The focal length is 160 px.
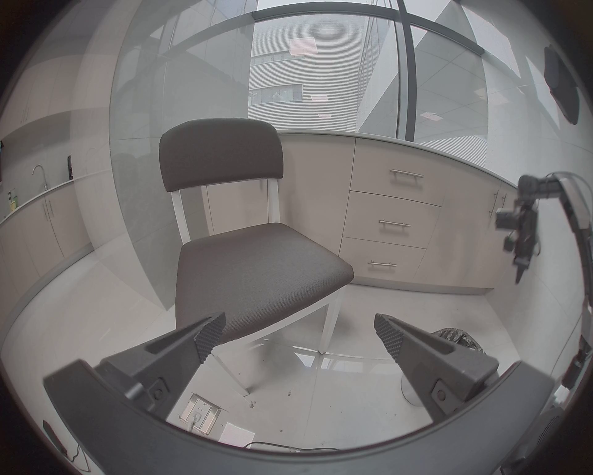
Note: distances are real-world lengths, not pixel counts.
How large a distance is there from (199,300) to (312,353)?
0.526 m

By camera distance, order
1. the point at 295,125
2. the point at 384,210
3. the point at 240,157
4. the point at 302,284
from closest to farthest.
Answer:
1. the point at 302,284
2. the point at 240,157
3. the point at 384,210
4. the point at 295,125

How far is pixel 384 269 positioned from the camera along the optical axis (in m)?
0.780

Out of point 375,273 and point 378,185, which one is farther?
point 375,273

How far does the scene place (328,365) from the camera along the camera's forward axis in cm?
50.6

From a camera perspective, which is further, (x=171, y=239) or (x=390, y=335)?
(x=171, y=239)

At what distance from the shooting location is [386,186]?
605 millimetres

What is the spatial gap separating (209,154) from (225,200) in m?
0.441

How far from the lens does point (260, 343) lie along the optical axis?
0.583 metres

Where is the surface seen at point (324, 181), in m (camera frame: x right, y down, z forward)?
(0.120, -0.237, 0.663)

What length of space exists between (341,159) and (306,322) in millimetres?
735

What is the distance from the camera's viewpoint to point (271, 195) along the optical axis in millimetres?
583

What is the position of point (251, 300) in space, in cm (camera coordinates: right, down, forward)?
(-7.7, 10.9, 26.0)

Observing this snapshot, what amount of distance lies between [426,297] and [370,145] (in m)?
0.937

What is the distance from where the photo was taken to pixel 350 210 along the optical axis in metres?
0.690

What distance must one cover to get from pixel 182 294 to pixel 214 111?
103.9 cm

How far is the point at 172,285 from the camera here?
2.250 feet

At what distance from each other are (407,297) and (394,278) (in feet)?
0.621

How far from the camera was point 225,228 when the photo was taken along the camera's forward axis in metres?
0.892

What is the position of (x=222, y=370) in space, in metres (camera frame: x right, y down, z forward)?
(-0.157, 0.286, 0.262)

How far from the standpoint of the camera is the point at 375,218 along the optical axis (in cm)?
67.7

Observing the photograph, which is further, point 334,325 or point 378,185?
point 378,185

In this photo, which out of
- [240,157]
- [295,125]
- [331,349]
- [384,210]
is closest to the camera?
[240,157]
